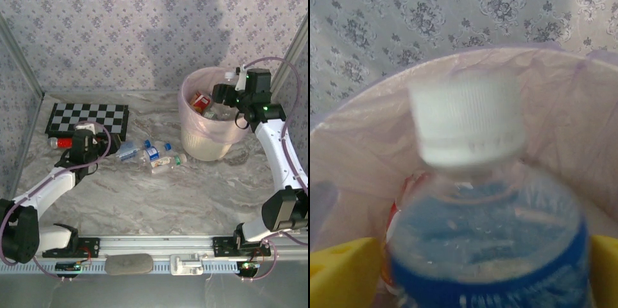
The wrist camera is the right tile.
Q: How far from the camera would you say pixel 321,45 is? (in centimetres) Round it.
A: Depth: 43 centimetres.
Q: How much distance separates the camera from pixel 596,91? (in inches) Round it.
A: Depth: 5 inches.
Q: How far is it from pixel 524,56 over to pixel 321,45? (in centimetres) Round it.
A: roughly 40 centimetres
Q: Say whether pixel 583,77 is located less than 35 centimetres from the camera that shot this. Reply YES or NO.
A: YES
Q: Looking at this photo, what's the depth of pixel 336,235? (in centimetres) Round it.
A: Around 20 centimetres.
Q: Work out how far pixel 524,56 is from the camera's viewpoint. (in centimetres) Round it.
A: That's 16 centimetres.
